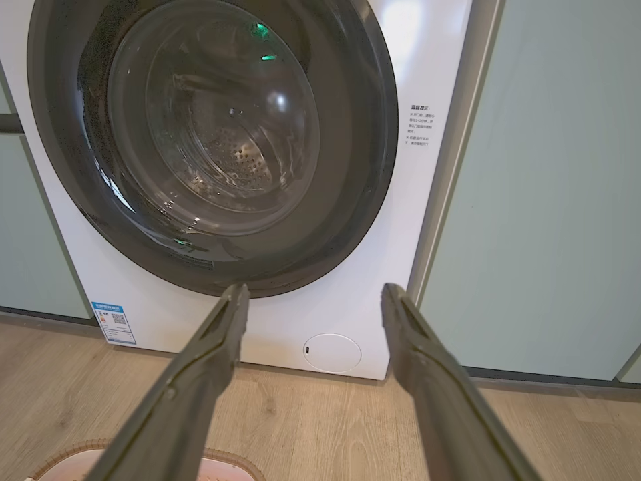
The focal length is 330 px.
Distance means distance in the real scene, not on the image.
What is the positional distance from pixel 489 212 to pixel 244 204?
1.213ft

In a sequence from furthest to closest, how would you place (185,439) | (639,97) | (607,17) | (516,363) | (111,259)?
(516,363), (111,259), (639,97), (607,17), (185,439)

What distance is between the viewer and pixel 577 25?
372mm

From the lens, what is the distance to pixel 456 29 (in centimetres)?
37.2

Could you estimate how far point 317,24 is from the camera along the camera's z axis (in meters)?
0.359

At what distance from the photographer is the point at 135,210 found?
0.506 meters

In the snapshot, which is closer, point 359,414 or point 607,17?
point 607,17

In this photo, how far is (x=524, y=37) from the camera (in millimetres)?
381

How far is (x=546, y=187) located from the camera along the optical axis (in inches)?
18.37

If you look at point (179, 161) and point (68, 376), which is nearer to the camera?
point (179, 161)

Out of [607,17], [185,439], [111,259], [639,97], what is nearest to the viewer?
[185,439]

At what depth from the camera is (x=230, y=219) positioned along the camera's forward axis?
52.2cm

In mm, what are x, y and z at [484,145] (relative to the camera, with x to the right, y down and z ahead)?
(219, -128, 443)

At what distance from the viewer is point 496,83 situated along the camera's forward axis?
406 mm

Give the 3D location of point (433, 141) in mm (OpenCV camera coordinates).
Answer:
(146, -129, 430)

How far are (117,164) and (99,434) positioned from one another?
0.476 metres

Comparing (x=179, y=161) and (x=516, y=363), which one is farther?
(x=516, y=363)

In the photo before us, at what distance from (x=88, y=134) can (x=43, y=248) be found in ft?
0.960

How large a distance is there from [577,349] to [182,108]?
2.608 feet

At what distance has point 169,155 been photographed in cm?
48.9

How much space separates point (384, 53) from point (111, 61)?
1.138ft

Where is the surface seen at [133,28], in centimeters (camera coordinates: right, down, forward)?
(-23.3, -26.4, 38.8)

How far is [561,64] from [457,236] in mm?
252
